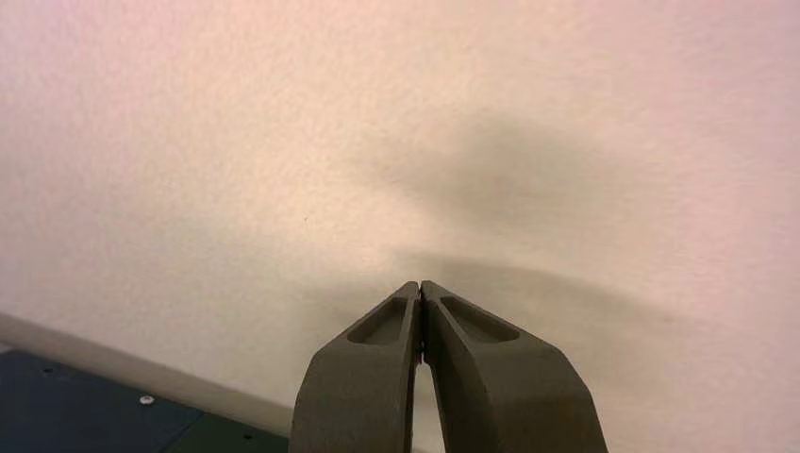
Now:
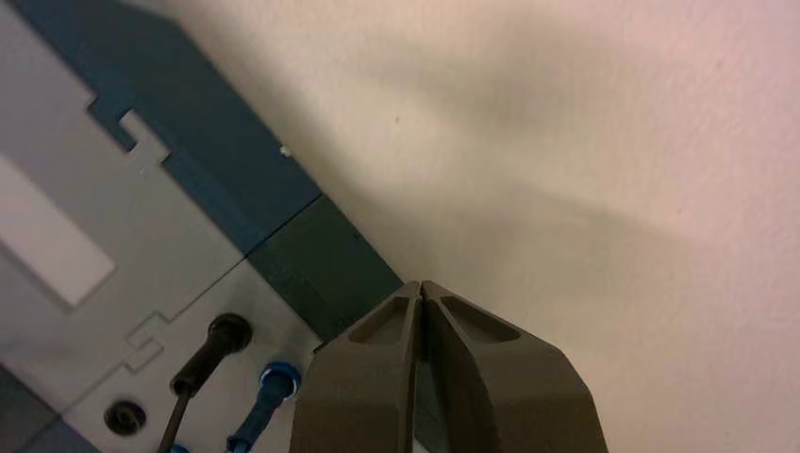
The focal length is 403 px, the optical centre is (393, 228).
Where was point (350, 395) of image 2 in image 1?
on the gripper
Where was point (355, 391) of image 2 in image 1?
on the gripper
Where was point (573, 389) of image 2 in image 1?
on the gripper
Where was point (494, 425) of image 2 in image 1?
on the gripper
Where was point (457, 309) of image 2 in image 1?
on the gripper
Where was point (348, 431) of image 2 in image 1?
on the gripper
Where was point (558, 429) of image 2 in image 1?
on the gripper
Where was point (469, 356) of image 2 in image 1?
on the gripper
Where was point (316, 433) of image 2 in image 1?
on the gripper
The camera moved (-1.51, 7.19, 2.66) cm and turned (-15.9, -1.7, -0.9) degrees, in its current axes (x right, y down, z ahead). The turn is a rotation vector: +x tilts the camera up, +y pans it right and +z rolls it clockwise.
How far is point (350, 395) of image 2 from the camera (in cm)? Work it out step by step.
Match in image 1: it moves with the camera, so can't triangulate
Depth by eye ≈ 7.1 cm
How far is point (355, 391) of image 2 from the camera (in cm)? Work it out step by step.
Match in image 1: it moves with the camera, so can't triangulate
Depth by eye ≈ 7.2 cm
